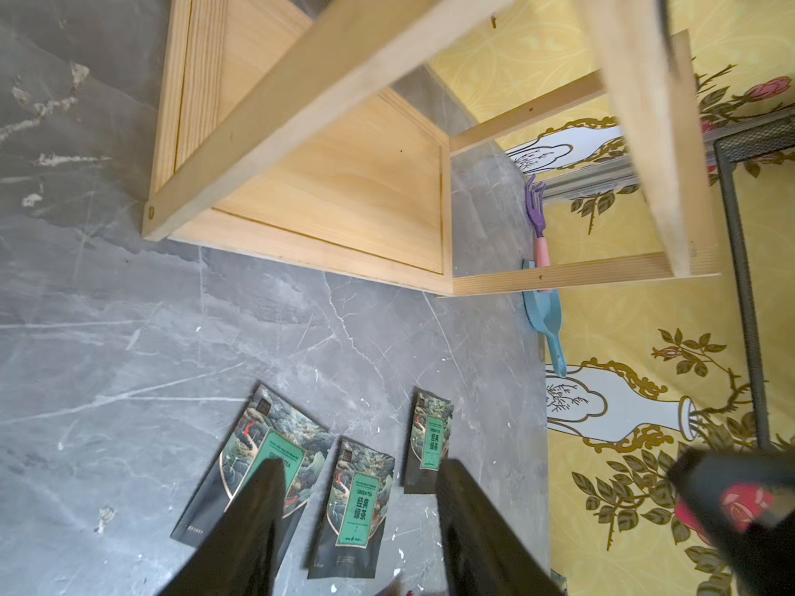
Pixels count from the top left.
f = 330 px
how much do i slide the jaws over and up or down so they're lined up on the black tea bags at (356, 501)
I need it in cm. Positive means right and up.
[0.1, -19.0]
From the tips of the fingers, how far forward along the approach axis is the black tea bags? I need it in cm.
11.4
